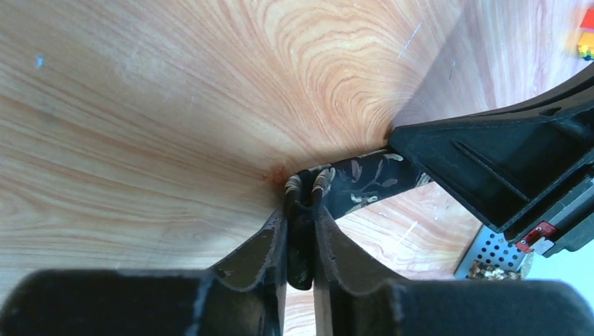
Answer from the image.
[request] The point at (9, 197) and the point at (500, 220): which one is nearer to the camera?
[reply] the point at (9, 197)
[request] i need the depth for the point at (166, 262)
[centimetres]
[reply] 12.8 cm
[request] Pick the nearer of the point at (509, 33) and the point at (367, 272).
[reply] the point at (367, 272)
